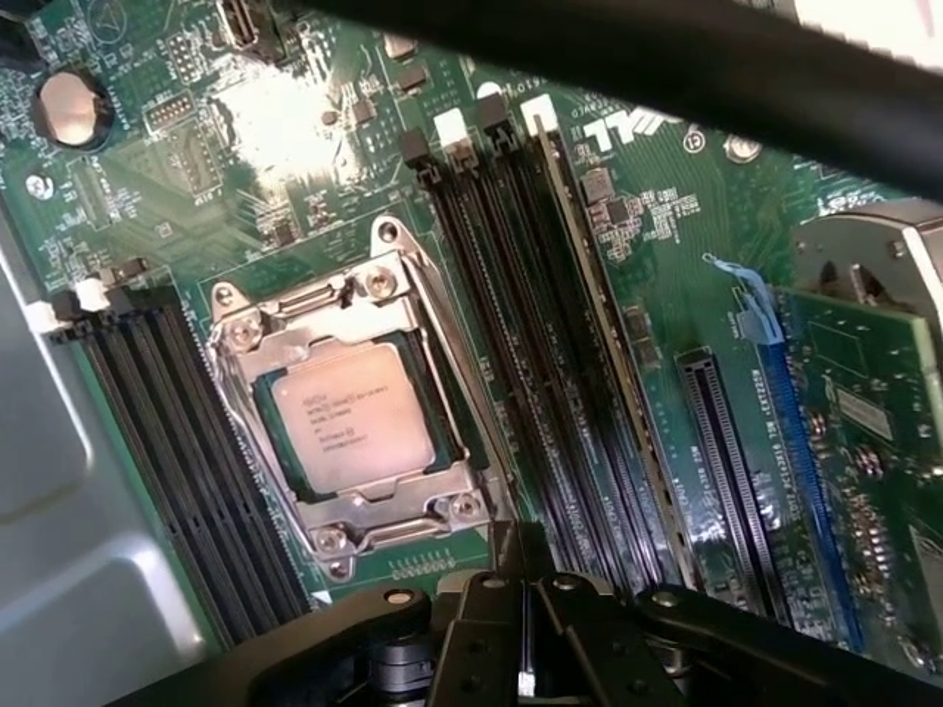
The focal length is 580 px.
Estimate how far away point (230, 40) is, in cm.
16.0
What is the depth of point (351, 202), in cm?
16.3
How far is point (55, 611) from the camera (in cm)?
16.7
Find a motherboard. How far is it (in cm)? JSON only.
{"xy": [391, 293], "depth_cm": 16.0}
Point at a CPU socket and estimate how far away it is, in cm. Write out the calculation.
Pixel: (348, 376)
Edge pixels: (310, 283), (413, 537)
Apparent span = sqrt((413 - 310)^2 + (537 - 283)^2) = 274 px
Real span: about 8.2 cm
Depth = focal length * real span / apparent span = 580 * 8.2 / 274 = 17.4 cm
